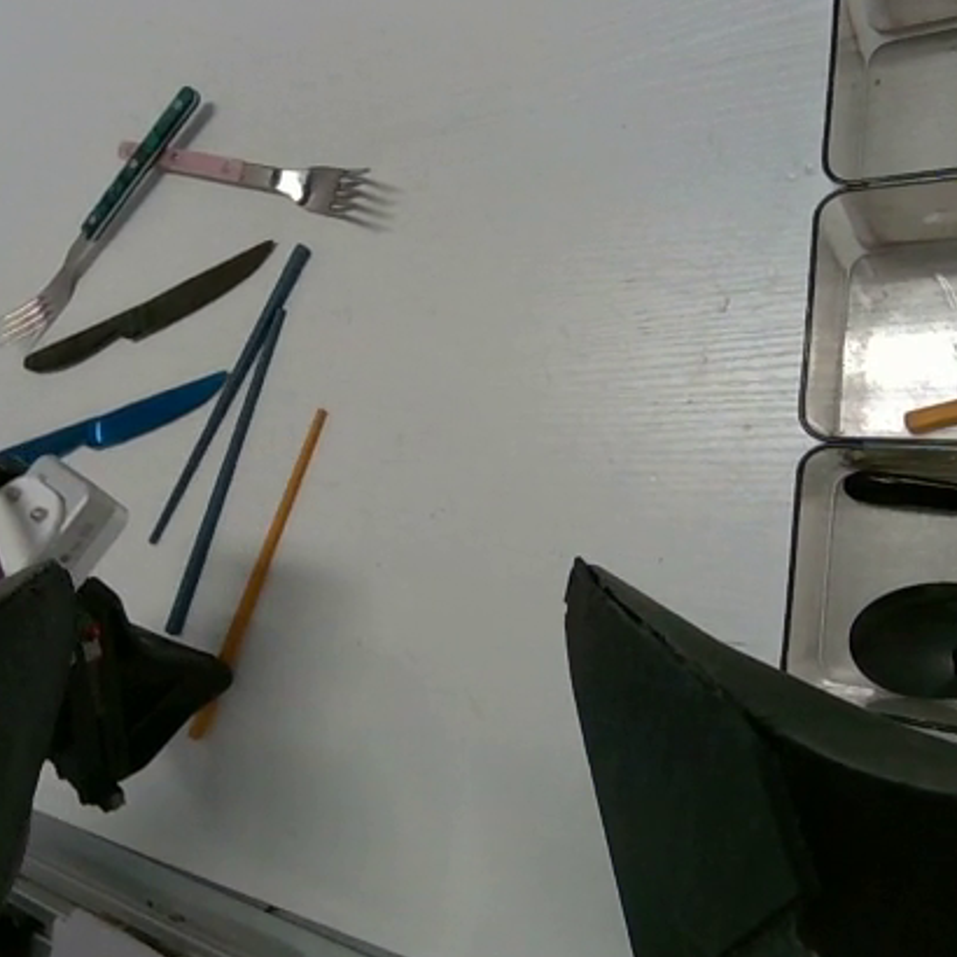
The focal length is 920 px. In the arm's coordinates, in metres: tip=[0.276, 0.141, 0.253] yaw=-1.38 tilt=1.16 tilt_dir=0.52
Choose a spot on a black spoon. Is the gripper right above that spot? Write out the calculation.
Black spoon: pixel (948, 640)
Spot straight below the gripper: (723, 608)
Gap right in the image ≈ 0.073 m
Gap up in the image ≈ -0.011 m
Image right, in the arm's axes = (cos(yaw), sin(yaw)) = (cos(-1.38), sin(-1.38)) = (0.190, -0.982)
Image up, in the arm's axes = (-sin(yaw), cos(yaw)) = (0.982, 0.190)
Move = gap right · image right + gap up · image up = 0.073 · (0.190, -0.982) + (-0.011) · (0.982, 0.190) = (0.003, -0.074) m
Goal = tip + move = (0.276, 0.141) + (0.003, -0.074) = (0.279, 0.067) m
Distance to move = √(0.003² + (-0.074)²) = 0.074 m
Lined up (within 0.02 m)? 0.074 ≥ 0.02, so no
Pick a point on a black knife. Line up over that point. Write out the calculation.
Black knife: pixel (152, 309)
Spot straight below the gripper: (723, 608)
Gap right in the image ≈ -0.311 m
Gap up in the image ≈ 0.176 m
Image right, in the arm's axes = (cos(yaw), sin(yaw)) = (cos(-1.38), sin(-1.38)) = (0.190, -0.982)
Image up, in the arm's axes = (-sin(yaw), cos(yaw)) = (0.982, 0.190)
Move = gap right · image right + gap up · image up = -0.311 · (0.190, -0.982) + 0.176 · (0.982, 0.190) = (0.114, 0.339) m
Goal = tip + move = (0.276, 0.141) + (0.114, 0.339) = (0.390, 0.480) m
Distance to move = √(0.114² + 0.339²) = 0.358 m
Lined up already (within 0.02 m)? 0.358 ≥ 0.02, so no
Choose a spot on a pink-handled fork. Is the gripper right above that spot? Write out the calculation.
Pink-handled fork: pixel (269, 176)
Spot straight below the gripper: (723, 608)
Gap right in the image ≈ -0.219 m
Gap up in the image ≈ 0.232 m
Image right, in the arm's axes = (cos(yaw), sin(yaw)) = (cos(-1.38), sin(-1.38)) = (0.190, -0.982)
Image up, in the arm's axes = (-sin(yaw), cos(yaw)) = (0.982, 0.190)
Move = gap right · image right + gap up · image up = -0.219 · (0.190, -0.982) + 0.232 · (0.982, 0.190) = (0.186, 0.259) m
Goal = tip + move = (0.276, 0.141) + (0.186, 0.259) = (0.462, 0.400) m
Distance to move = √(0.186² + 0.259²) = 0.319 m
Lined up (within 0.02 m)? 0.319 ≥ 0.02, so no
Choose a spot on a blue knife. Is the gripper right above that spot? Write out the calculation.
Blue knife: pixel (113, 425)
Spot straight below the gripper: (723, 608)
Gap right in the image ≈ -0.345 m
Gap up in the image ≈ 0.110 m
Image right, in the arm's axes = (cos(yaw), sin(yaw)) = (cos(-1.38), sin(-1.38)) = (0.190, -0.982)
Image up, in the arm's axes = (-sin(yaw), cos(yaw)) = (0.982, 0.190)
Move = gap right · image right + gap up · image up = -0.345 · (0.190, -0.982) + 0.110 · (0.982, 0.190) = (0.042, 0.360) m
Goal = tip + move = (0.276, 0.141) + (0.042, 0.360) = (0.318, 0.501) m
Distance to move = √(0.042² + 0.360²) = 0.362 m
Lined up (within 0.02 m)? 0.362 ≥ 0.02, so no
